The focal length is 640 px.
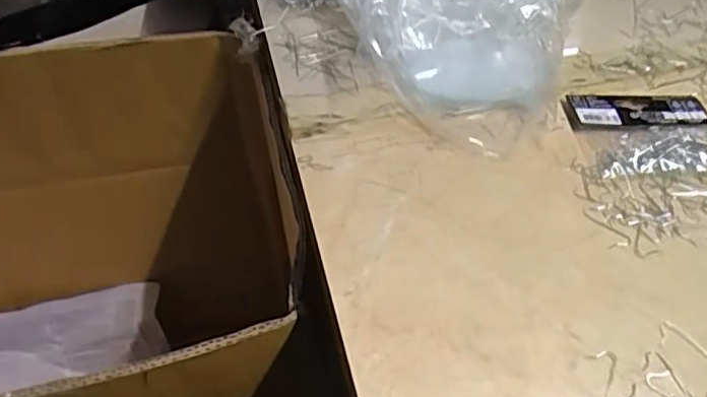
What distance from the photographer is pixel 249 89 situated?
26.74 inches

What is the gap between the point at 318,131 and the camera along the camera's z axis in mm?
461

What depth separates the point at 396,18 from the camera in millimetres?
480

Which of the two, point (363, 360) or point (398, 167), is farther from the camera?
point (398, 167)

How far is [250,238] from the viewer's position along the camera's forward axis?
35.01 inches

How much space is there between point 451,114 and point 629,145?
0.13 meters

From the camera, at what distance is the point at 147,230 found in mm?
774

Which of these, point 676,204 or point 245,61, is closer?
point 676,204

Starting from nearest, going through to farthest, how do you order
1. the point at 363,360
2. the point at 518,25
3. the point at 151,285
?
the point at 363,360
the point at 518,25
the point at 151,285

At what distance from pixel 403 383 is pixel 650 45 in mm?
391

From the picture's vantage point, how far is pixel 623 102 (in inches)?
18.59

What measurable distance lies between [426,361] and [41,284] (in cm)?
62.4

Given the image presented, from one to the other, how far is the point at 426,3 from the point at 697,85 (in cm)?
22.2

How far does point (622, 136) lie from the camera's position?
44.2 centimetres

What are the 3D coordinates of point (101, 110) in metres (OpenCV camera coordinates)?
(-0.246, -0.086, 0.626)

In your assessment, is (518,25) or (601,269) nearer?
(601,269)

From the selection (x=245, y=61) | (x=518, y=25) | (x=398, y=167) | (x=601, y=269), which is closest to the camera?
(x=601, y=269)

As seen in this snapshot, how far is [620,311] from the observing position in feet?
1.12

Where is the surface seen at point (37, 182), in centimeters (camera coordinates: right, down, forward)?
(-33.6, -1.7, 68.4)

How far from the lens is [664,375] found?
31.3cm

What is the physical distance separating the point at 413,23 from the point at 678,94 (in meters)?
0.21

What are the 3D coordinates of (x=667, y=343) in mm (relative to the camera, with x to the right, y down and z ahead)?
(163, 75, 325)

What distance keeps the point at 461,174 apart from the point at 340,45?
18.1 centimetres
